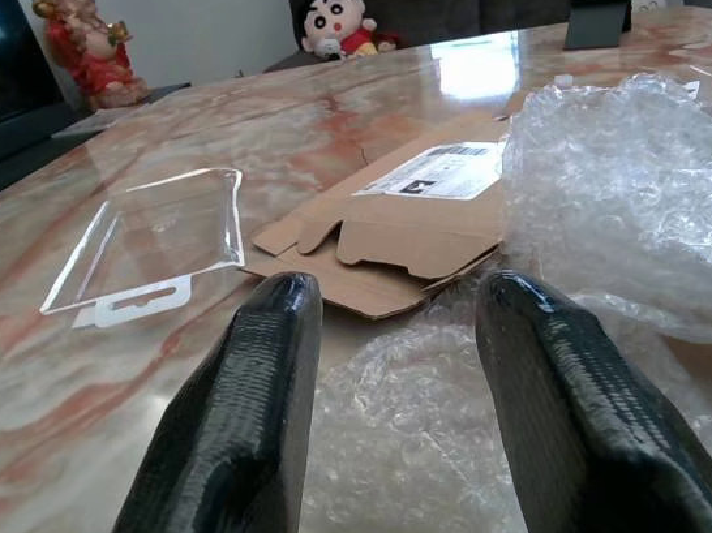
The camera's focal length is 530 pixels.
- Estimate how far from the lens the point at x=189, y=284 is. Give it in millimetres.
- It's 272 mm away.
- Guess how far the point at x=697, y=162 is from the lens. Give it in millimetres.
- Looks like 137 mm.
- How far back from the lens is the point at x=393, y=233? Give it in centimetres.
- It's about 27.6 cm away.
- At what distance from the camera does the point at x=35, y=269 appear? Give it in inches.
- It's about 14.6 in away.
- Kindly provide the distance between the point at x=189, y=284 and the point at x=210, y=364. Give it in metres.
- Approximately 0.216 m.
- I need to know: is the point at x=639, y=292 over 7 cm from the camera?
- Yes.
